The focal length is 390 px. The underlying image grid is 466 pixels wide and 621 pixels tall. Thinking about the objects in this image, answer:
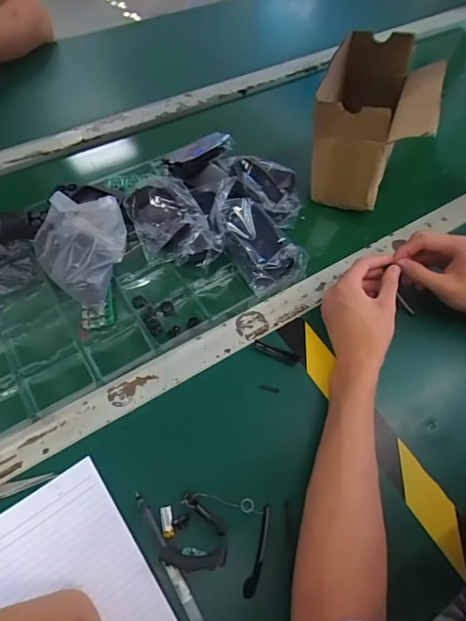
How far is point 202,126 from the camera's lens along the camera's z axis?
733 millimetres

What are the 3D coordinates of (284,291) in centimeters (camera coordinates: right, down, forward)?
(6.6, -2.4, 49.5)

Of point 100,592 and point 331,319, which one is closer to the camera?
point 100,592

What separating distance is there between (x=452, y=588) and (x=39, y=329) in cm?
49.8

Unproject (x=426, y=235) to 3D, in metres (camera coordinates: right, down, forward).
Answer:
(0.227, -0.087, 0.454)

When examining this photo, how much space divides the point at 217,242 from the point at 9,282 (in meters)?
0.269

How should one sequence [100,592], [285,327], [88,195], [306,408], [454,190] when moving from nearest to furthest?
[100,592]
[306,408]
[285,327]
[88,195]
[454,190]

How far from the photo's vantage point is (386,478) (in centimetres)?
39.1

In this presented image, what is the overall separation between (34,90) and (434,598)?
102.0 cm

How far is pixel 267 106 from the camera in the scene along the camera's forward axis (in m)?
0.762

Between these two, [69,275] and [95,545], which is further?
[69,275]

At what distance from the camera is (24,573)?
1.081 ft

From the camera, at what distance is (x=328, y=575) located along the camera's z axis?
0.290m

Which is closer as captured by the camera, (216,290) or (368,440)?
(368,440)

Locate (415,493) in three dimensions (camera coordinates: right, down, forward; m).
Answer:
(0.182, 0.182, 0.384)

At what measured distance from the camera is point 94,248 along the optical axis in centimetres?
43.8

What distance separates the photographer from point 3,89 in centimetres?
75.1

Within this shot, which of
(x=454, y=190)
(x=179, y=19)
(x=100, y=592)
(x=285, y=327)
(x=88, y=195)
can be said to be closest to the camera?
(x=100, y=592)

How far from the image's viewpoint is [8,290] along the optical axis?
1.603ft

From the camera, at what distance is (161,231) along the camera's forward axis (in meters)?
0.494

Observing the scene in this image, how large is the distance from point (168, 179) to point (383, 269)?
312 millimetres

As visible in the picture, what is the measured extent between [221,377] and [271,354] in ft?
0.211

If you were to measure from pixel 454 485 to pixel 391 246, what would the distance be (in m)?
0.306
